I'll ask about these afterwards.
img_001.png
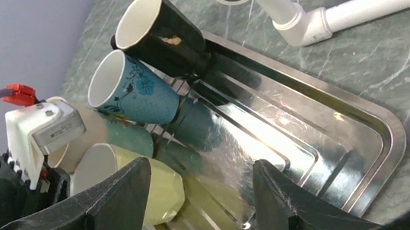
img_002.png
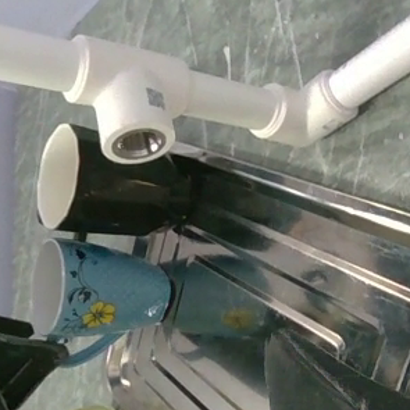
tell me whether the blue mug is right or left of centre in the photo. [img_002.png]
Left.
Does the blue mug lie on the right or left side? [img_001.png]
Left.
